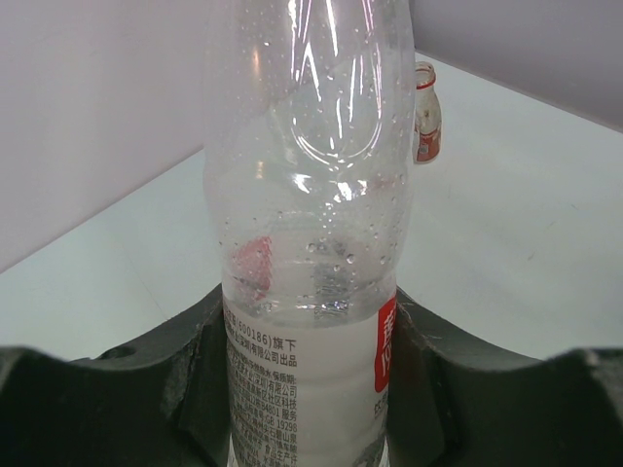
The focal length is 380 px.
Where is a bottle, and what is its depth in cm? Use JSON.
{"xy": [426, 143], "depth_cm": 55.7}
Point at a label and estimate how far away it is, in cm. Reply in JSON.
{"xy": [308, 388], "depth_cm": 8.9}
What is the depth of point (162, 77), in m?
0.602
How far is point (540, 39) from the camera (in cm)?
63.6
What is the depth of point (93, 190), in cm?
63.8
